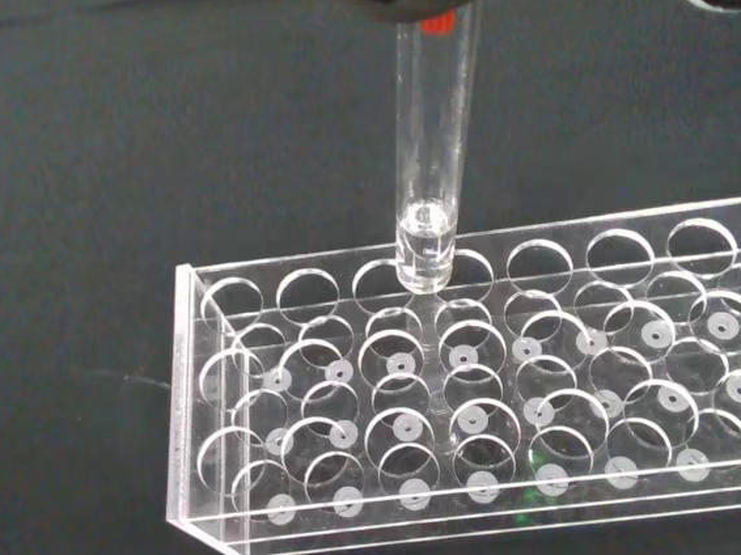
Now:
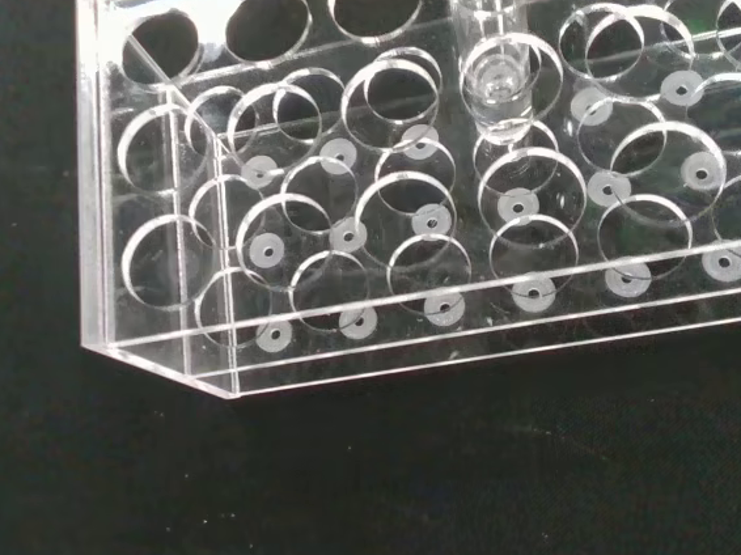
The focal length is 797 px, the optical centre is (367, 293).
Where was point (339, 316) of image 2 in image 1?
[333, 499]
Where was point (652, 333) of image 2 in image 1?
[570, 525]
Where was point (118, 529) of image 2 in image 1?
out of view
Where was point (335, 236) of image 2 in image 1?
[334, 434]
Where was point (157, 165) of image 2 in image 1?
[216, 383]
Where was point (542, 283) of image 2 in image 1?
[490, 484]
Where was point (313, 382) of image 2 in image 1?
[311, 552]
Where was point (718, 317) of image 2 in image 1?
[616, 515]
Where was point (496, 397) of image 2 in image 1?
out of view
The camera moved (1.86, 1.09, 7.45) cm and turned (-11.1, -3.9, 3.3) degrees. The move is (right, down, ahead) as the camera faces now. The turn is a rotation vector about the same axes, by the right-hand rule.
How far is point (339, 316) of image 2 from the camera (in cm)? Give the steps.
In image 1: (333, 499)
Lens distortion: small
Without the rotation = (333, 499) rotated by (11.1, 3.9, -3.3) degrees = (395, 340)
Shift in x = 395 − 339 = 56 px
Pixels from centre = 395 − 367 = 28 px
Depth = (focal length × move right − pixels from centre × move ahead) / shift = (797 × 1.86 − 28 × 7.45) / 56 = (1482.42 − 208.6) / 56 = 1273.82 / 56 = 22.7 cm
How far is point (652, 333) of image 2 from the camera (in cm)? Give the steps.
In image 1: (570, 525)
Lens distortion: small
Without the rotation = (570, 525) rotated by (11.1, 3.9, -3.3) degrees = (629, 354)
Shift in x = 629 − 652 = -23 px
Pixels from centre = 629 − 367 = 262 px
Depth = (focal length × move right − pixels from centre × move ahead) / shift = (797 × 1.86 − 262 × 7.45) / (-23) = (1482.42 − 1951.9) / (-23) = -469.48 / (-23) = 20.4 cm
